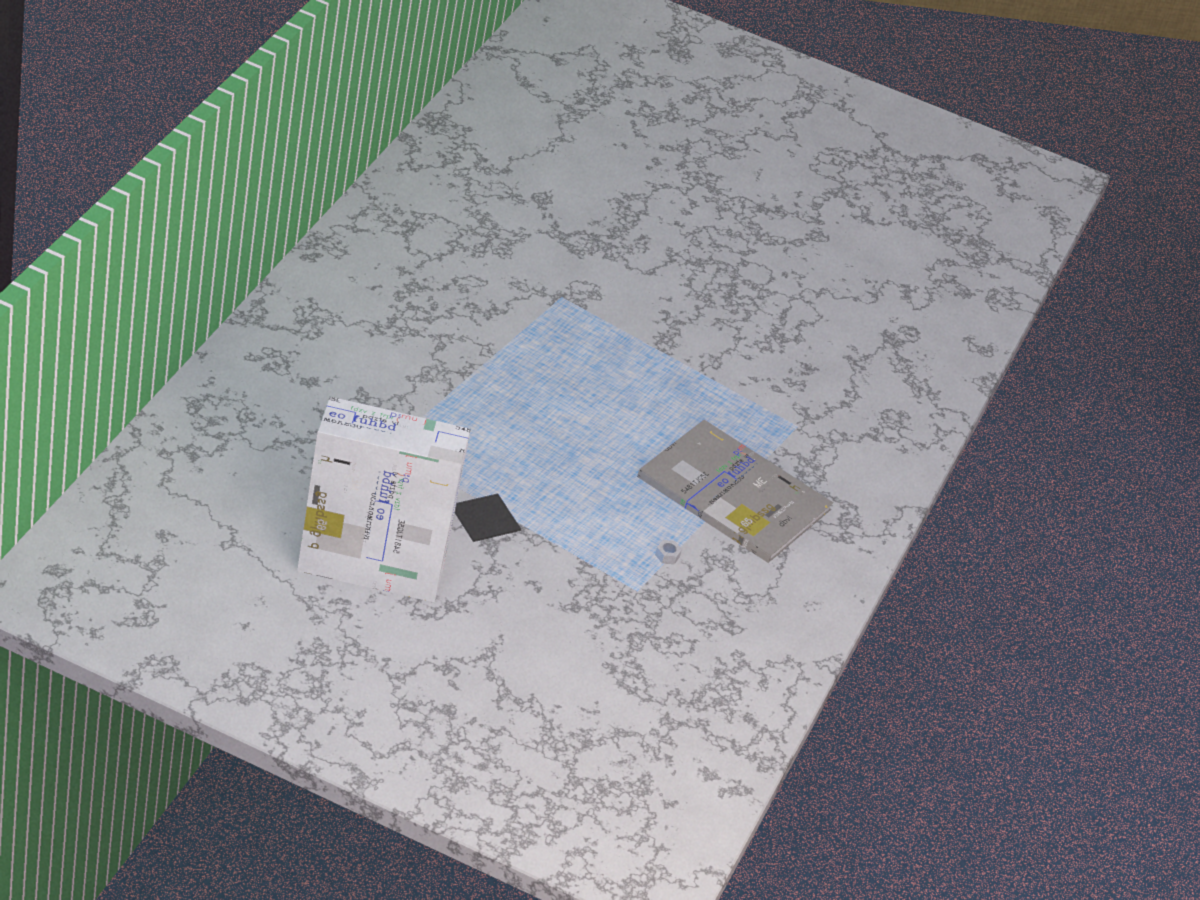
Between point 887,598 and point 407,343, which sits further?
point 887,598

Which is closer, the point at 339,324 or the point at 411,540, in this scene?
the point at 411,540

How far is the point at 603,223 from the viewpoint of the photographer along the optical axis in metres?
3.747

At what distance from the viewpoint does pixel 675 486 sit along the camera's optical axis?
3.373 m

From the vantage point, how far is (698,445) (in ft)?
11.269

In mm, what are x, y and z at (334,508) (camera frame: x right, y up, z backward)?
(-290, -64, -3107)

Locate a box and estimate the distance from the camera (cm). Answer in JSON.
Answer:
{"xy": [382, 498], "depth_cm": 308.7}

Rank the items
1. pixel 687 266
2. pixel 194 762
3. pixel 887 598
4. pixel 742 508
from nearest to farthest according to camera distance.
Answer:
pixel 742 508
pixel 687 266
pixel 194 762
pixel 887 598

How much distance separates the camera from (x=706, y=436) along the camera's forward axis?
3.450 meters

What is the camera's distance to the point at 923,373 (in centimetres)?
363.3

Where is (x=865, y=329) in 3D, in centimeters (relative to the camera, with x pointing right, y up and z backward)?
(34.4, 15.6, -367.9)

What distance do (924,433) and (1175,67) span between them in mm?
2706

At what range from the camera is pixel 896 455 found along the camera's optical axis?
11.499 feet

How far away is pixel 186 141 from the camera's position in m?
3.124

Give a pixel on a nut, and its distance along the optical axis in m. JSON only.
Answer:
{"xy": [669, 548], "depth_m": 3.303}

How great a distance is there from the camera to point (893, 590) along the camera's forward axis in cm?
466.6

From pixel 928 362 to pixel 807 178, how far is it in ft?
1.270

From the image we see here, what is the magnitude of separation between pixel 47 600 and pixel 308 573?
0.954 ft

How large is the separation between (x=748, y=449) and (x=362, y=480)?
57.5 cm
